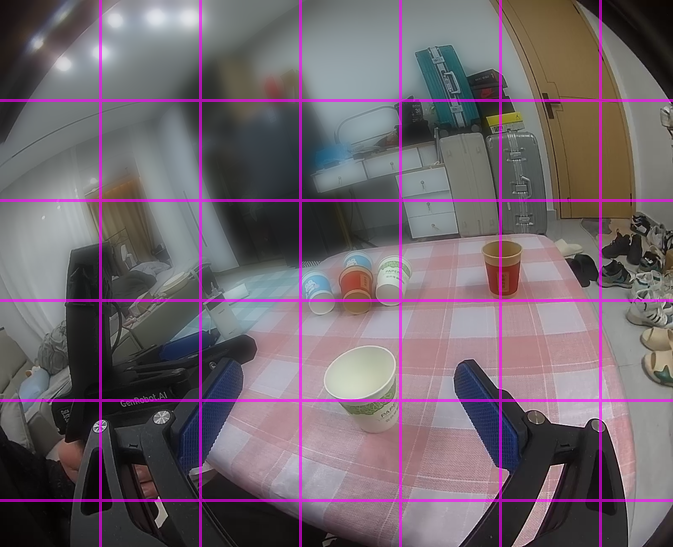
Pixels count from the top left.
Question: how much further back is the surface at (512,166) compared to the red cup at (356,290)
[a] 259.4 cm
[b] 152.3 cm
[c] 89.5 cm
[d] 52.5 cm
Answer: c

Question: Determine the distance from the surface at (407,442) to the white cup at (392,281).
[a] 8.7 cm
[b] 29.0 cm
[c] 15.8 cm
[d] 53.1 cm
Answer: b

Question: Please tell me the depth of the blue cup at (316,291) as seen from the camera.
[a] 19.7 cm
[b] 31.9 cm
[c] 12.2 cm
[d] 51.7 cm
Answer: d

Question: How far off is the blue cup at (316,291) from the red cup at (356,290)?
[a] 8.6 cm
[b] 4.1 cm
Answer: a

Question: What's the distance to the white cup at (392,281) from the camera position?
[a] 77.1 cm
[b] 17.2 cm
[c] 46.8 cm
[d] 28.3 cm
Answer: c

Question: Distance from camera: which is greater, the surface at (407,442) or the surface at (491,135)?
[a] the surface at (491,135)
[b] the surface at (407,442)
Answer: a

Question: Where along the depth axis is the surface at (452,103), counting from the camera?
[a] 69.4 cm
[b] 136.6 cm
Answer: b

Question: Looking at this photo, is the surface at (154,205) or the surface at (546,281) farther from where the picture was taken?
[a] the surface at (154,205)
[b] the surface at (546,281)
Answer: a

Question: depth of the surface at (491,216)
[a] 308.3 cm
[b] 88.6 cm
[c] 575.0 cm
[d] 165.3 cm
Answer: d

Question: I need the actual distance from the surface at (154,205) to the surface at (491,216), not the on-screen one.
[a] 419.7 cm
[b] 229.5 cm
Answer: a

